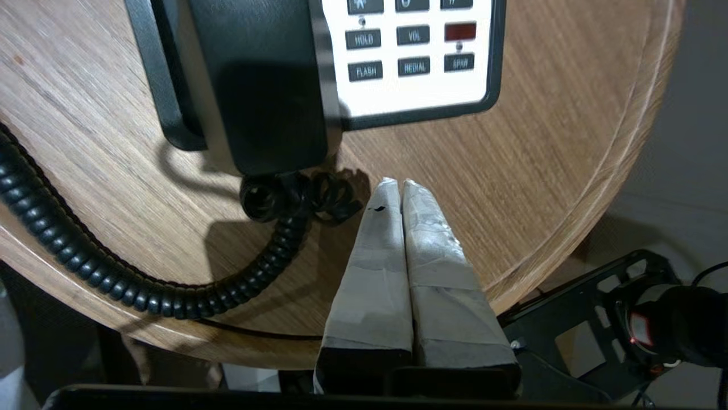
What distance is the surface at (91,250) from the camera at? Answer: About 6.6 in.
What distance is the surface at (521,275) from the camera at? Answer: About 9.5 in.
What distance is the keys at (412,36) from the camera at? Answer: About 5.8 in.
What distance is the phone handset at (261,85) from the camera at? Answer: About 4.1 in.
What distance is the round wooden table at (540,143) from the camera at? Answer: About 8.7 in.
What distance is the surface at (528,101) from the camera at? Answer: About 8.3 in.
